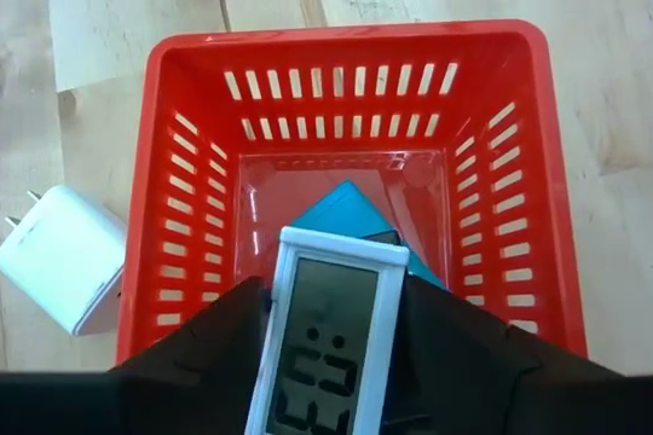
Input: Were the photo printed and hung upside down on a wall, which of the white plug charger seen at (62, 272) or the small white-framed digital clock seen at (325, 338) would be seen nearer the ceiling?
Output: the small white-framed digital clock
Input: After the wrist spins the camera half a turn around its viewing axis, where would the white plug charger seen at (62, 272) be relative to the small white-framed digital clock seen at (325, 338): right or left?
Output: right
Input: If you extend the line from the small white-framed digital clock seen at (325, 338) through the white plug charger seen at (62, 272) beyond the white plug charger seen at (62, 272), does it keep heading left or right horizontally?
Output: left
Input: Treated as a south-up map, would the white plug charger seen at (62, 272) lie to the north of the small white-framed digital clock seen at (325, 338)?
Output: no
